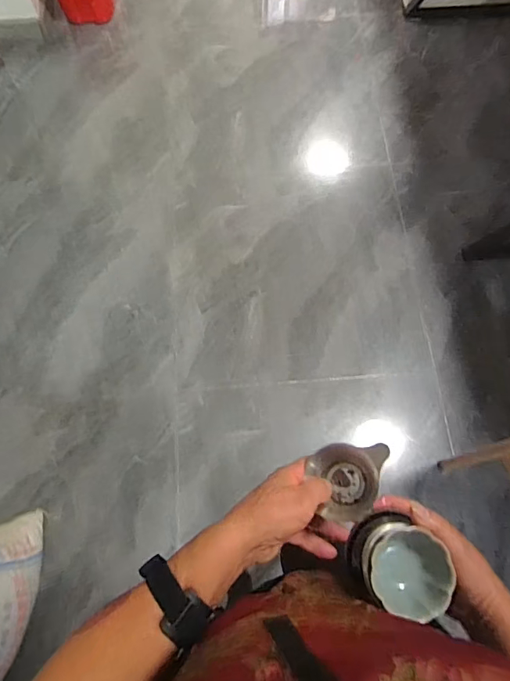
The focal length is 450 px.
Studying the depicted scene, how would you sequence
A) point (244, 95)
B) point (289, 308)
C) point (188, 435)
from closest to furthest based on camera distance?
point (188, 435)
point (289, 308)
point (244, 95)

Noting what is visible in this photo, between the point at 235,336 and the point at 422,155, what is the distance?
1083mm

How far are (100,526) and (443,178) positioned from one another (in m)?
1.73

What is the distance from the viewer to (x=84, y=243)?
5.284ft

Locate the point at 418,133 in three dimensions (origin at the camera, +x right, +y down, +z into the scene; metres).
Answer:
(0.678, -0.856, 1.879)

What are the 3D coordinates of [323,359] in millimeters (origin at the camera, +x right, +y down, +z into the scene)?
(220, 62, 1463)

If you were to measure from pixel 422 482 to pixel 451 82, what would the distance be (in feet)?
5.10

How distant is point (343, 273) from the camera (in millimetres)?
1575

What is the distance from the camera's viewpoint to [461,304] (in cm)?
156.0

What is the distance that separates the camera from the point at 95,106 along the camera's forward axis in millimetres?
1855

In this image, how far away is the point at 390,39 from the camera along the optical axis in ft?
6.54

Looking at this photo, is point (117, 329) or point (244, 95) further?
point (244, 95)

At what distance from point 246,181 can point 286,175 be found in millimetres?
151

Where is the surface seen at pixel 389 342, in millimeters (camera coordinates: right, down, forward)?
(440, 6, 1490)

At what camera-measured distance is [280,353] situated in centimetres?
146.8

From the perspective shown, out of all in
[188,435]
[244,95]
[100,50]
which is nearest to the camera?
[188,435]

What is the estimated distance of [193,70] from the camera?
187.8cm

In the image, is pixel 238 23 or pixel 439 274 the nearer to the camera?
pixel 439 274

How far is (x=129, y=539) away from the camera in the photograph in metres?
1.27

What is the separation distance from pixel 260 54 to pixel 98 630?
6.824 ft

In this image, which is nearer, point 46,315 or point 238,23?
point 46,315

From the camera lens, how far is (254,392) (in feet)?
4.69

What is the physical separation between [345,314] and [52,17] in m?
1.79
